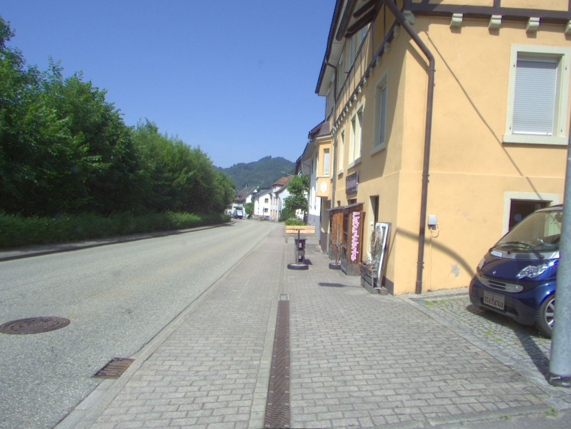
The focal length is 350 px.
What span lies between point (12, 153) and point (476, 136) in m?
17.4

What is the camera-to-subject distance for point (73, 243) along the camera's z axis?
1609 centimetres

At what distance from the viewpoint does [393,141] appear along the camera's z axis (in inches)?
297

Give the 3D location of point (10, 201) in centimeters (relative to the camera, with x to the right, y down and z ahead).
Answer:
(-1236, -54, 1599)

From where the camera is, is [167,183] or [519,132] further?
[167,183]

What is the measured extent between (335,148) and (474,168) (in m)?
11.1

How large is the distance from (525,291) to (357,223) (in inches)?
211

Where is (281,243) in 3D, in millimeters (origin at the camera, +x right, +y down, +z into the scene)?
(-252, 1786, 21938)

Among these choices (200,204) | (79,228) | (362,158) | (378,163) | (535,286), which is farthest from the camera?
(200,204)

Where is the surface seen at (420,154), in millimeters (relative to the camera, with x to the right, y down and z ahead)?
(2618, -1104, 6750)

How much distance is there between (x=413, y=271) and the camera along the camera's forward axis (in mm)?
6785

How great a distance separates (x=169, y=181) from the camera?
38.4 metres

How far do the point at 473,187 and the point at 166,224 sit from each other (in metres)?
25.9

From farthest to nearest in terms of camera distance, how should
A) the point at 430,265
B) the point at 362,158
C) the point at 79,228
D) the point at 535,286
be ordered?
the point at 79,228, the point at 362,158, the point at 430,265, the point at 535,286

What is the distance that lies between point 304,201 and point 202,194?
44.1ft

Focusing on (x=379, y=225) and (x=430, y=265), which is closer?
(x=430, y=265)

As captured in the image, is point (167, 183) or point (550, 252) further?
point (167, 183)

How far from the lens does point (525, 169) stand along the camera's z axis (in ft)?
22.2

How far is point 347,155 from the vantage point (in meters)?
13.4

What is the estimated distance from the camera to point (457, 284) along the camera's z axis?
6773 mm

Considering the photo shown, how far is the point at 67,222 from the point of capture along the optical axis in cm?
1644

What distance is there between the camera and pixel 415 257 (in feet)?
22.2

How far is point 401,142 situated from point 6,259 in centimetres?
1205
